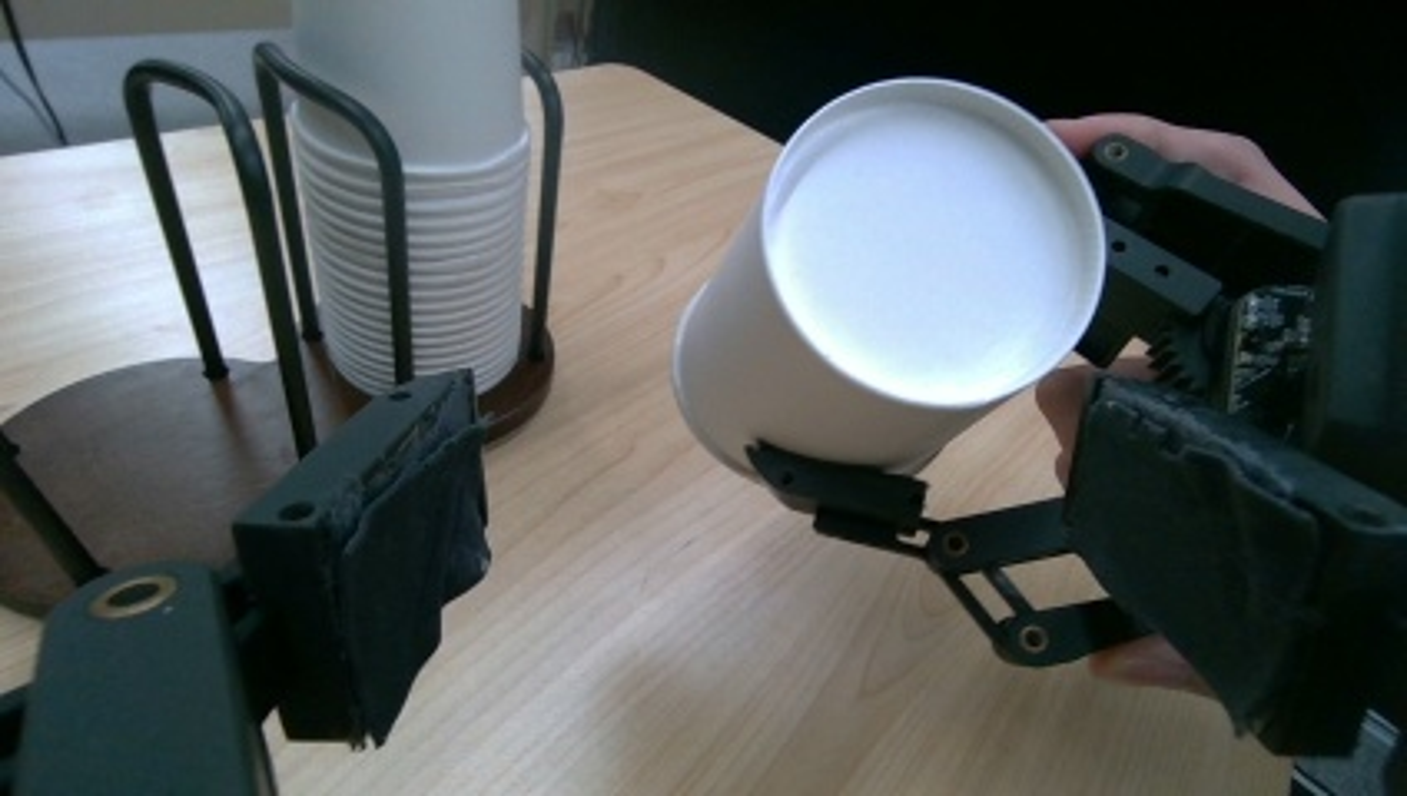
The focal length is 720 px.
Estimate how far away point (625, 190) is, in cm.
47.0
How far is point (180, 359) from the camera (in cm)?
27.0
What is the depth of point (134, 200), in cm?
35.5
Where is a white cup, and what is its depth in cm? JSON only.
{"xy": [897, 300], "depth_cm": 11.2}
